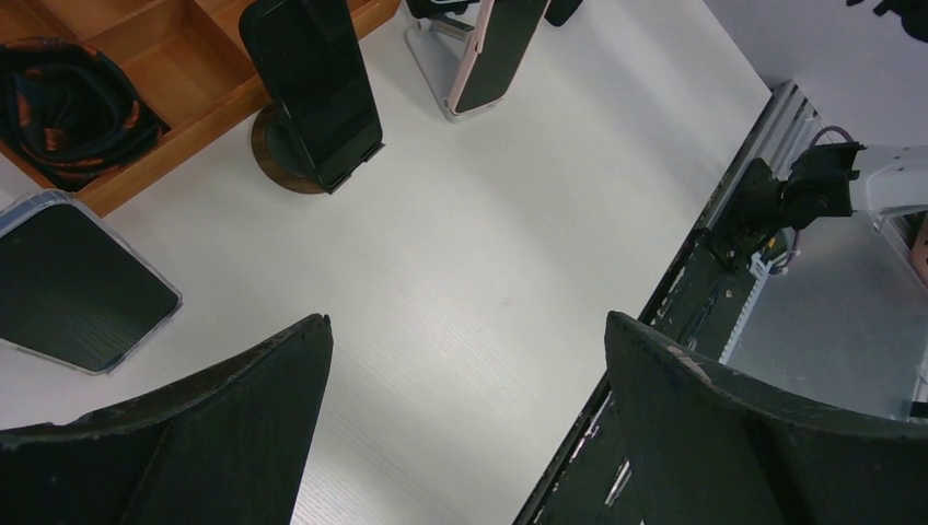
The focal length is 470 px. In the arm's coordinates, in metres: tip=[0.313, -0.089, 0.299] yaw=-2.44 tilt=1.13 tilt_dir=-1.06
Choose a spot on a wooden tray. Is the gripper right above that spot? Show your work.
Wooden tray: at (169, 38)
Going straight down, the gripper lands at: (342, 351)
Gap right in the image ~ -0.158 m
Gap up in the image ~ 0.256 m
Image right, in the arm's axes = (cos(yaw), sin(yaw)) = (cos(-2.44), sin(-2.44)) = (-0.764, -0.645)
Image up, in the arm's axes = (-sin(yaw), cos(yaw)) = (0.645, -0.764)
Move = gap right * image right + gap up * image up = -0.158 * (-0.764, -0.645) + 0.256 * (0.645, -0.764) = (0.286, -0.094) m
New position = tip + move = (0.313, -0.089) + (0.286, -0.094) = (0.599, -0.183) m
Distance to move = sqrt(0.286**2 + (-0.094)**2) = 0.301 m
Lined up (within 0.02 m)? 0.301 >= 0.02, so no
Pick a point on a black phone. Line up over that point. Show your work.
Black phone: at (298, 32)
Going straight down, the gripper lands at: (342, 351)
Gap right in the image ~ -0.057 m
Gap up in the image ~ 0.190 m
Image right, in the arm's axes = (cos(yaw), sin(yaw)) = (cos(-2.44), sin(-2.44)) = (-0.764, -0.645)
Image up, in the arm's axes = (-sin(yaw), cos(yaw)) = (0.645, -0.764)
Move = gap right * image right + gap up * image up = -0.057 * (-0.764, -0.645) + 0.190 * (0.645, -0.764) = (0.166, -0.108) m
New position = tip + move = (0.313, -0.089) + (0.166, -0.108) = (0.479, -0.197) m
Distance to move = sqrt(0.166**2 + (-0.108)**2) = 0.198 m
Lined up before the move (within 0.02 m)? 0.198 >= 0.02, so no
